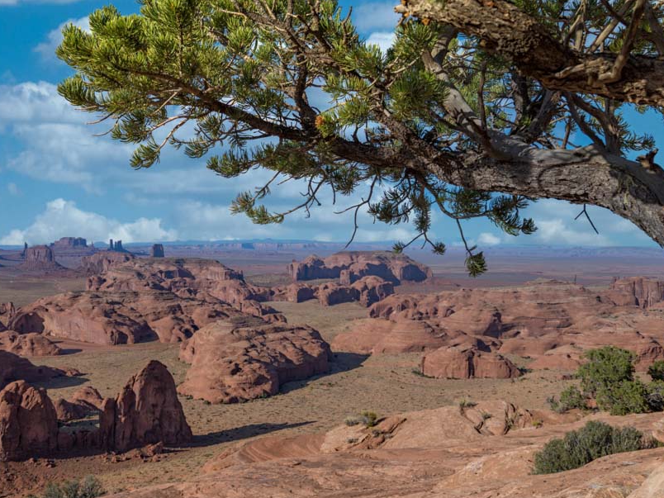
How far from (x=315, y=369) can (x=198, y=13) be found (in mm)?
45385

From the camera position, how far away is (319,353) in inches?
2013

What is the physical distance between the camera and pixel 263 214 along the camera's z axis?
28.4ft

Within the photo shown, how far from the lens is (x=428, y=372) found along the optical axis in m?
49.2

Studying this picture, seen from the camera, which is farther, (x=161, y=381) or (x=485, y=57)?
(x=161, y=381)

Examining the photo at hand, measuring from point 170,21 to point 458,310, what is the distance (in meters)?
66.2

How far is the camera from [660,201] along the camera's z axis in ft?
16.2

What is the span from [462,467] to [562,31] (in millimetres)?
12360

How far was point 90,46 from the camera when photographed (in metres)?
5.36

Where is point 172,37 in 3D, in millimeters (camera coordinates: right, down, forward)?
(-1312, -1695, 5394)

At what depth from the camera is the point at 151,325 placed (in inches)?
2640

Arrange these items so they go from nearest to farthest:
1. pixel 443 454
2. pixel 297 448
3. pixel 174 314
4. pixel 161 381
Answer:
pixel 443 454, pixel 297 448, pixel 161 381, pixel 174 314

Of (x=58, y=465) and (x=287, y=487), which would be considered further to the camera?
(x=58, y=465)

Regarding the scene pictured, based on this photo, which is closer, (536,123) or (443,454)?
(536,123)

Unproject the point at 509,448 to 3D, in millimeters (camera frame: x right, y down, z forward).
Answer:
(4697, 5420, 18560)

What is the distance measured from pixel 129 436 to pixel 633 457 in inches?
883

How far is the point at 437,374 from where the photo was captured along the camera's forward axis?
48.8 meters

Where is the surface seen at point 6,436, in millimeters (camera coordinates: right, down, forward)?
(-12946, 7439, 24937)

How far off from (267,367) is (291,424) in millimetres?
10292

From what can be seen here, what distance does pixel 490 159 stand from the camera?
229 inches

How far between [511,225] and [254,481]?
38.0 feet

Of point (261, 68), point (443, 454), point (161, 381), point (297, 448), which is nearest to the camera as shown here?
point (261, 68)

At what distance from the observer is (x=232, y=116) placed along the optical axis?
6.30 metres
